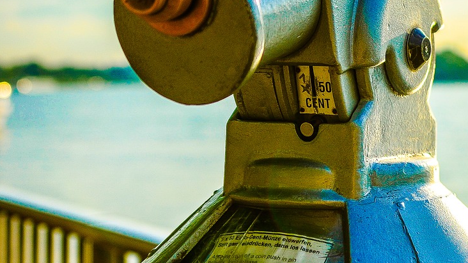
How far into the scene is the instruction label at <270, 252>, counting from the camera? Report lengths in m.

1.168

